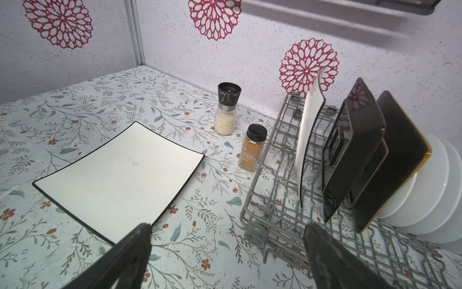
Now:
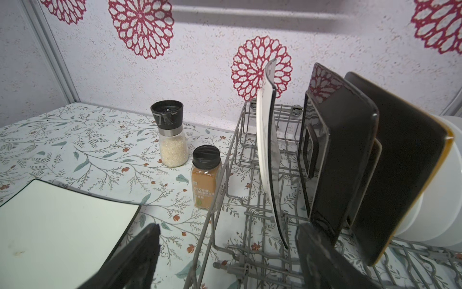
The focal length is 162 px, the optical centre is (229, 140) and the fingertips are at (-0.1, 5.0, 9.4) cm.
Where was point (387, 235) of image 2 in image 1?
[373, 214]
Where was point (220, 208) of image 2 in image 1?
[259, 171]
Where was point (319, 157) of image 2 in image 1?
[340, 153]
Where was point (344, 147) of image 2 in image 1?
[359, 147]
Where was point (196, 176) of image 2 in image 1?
[247, 144]
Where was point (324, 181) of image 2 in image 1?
[337, 172]
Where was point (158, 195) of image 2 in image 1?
[212, 152]
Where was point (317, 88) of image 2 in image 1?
[356, 94]
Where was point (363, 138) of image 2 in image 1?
[371, 145]
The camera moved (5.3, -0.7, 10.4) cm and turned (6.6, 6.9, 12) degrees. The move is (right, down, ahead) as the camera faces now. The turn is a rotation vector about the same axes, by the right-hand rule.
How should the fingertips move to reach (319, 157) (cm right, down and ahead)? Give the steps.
In image 1: (340, 153)
Lens distortion: small, but non-square pixels can throw off triangulation
Depth by eye ≈ 21.0 cm
Right of the camera ≈ 11.7 cm
Down from the camera ≈ 2.0 cm
From the fingertips = (right, down, depth) - fingertips = (11.7, 2.0, 21.0) - (-0.1, 5.0, 9.4) = (11.8, -3.0, 11.6) cm
If I closed now, would that point be between the fingertips? no
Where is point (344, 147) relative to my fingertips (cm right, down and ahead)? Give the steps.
In image 1: (359, 147)
Lens distortion: small
Without the rotation = (359, 147) rotated by (-6.6, -6.9, -12) degrees = (331, 141)
Disparity in x = 331 - 344 = -13 px
Pixels from centre = 331 - 229 = 102 px
Depth = (focal length × move right - pixels from centre × move ahead) / disparity = (162 × 5.3 - 102 × 10.4) / (-13) = (858.6 - 1060.8) / (-13) = -202.2 / (-13) = 15.6 cm
Right of the camera = (x - centre x) × depth / focal length = (344 - 229) × 15.6 / 162 = 11.1 cm
Down from the camera = (y - centre y) × depth / focal length = (147 - 140) × 15.6 / 162 = 0.7 cm
From the fingertips = (right, down, depth) - fingertips = (11.1, 0.7, 15.6) - (-0.1, 5.0, 9.4) = (11.2, -4.3, 6.2) cm
If I closed now, would that point be between the fingertips? no
